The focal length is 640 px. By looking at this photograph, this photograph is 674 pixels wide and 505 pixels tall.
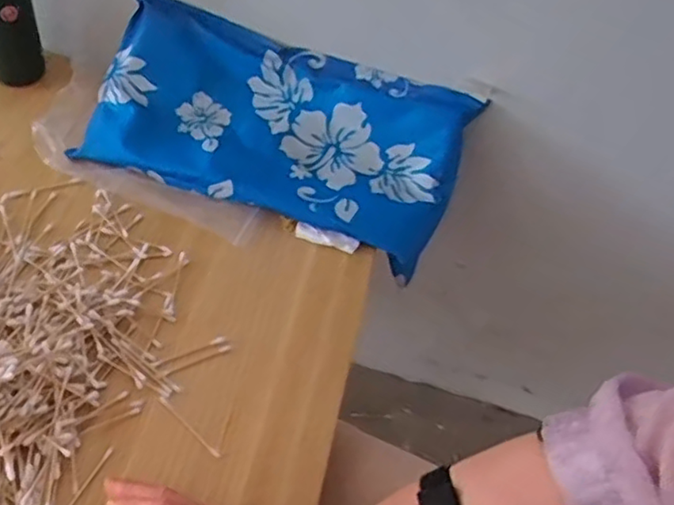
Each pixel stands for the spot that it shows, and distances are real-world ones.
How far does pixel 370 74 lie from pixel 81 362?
0.374 m

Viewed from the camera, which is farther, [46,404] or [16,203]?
[16,203]

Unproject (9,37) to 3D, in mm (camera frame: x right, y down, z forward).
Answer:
(-346, -229, 619)

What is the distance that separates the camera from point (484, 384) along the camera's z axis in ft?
3.179

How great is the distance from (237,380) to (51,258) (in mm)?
202

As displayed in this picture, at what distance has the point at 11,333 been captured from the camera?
0.479m

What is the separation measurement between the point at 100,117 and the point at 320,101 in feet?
0.721

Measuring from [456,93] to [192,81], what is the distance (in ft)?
0.820

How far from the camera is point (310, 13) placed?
0.592 metres

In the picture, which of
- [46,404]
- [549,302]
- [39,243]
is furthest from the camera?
[549,302]

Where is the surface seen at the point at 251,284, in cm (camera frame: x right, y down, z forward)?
(-8.0, 2.9, 56.9)

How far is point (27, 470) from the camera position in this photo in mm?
426

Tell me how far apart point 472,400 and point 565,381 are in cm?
14.9

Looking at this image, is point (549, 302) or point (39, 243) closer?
point (39, 243)

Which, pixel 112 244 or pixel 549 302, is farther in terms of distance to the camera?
pixel 549 302

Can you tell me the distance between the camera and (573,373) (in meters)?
0.870

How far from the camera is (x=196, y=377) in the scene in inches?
20.09

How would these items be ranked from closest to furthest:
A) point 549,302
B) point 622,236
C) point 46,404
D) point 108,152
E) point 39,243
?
point 46,404 < point 39,243 < point 108,152 < point 622,236 < point 549,302

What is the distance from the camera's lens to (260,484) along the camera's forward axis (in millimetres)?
466

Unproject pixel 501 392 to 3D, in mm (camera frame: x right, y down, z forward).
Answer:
(221, 200, 968)

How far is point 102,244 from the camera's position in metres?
0.553

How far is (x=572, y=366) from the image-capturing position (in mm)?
861

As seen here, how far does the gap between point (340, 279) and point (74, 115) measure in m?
0.329
